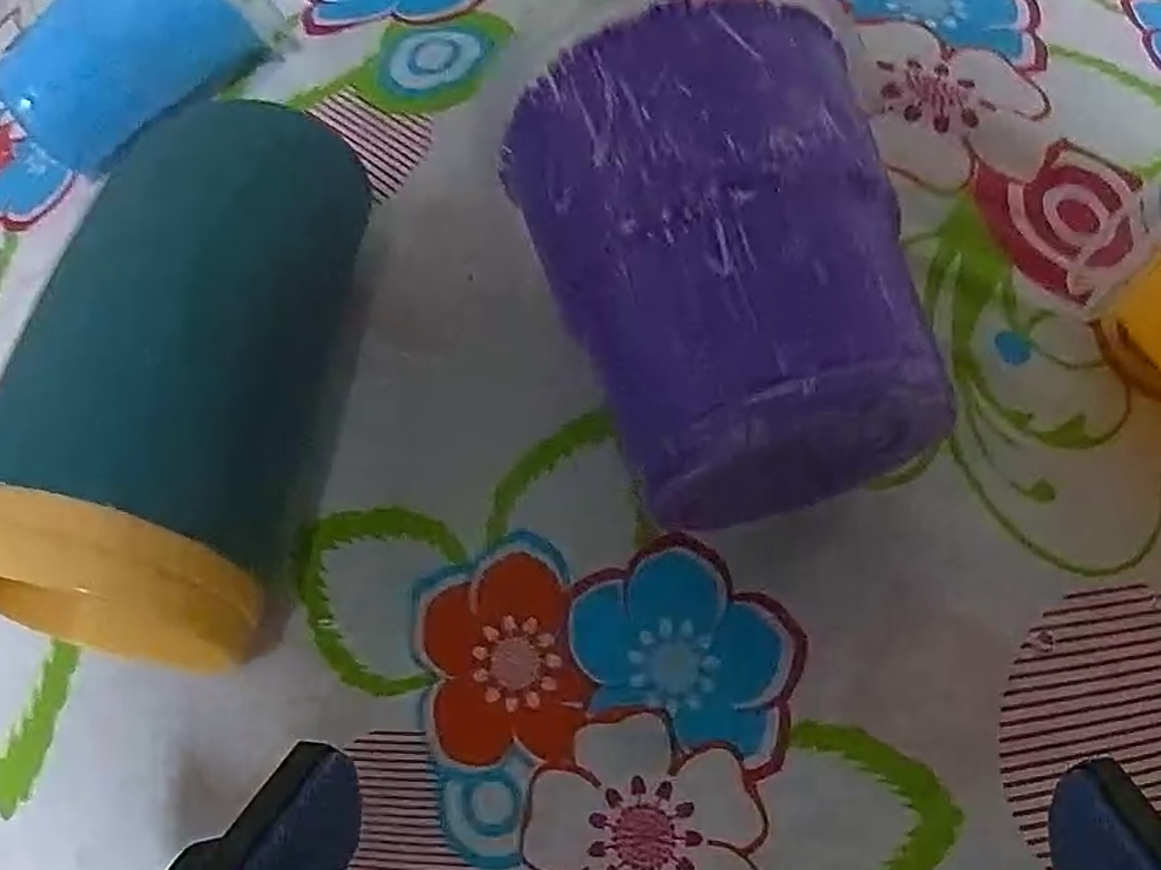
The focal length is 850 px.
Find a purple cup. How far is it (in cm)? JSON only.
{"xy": [694, 180], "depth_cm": 11.6}
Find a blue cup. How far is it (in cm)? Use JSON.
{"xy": [165, 11], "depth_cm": 17.2}
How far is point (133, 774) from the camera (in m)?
0.138
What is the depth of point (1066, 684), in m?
0.145
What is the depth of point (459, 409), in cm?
16.8
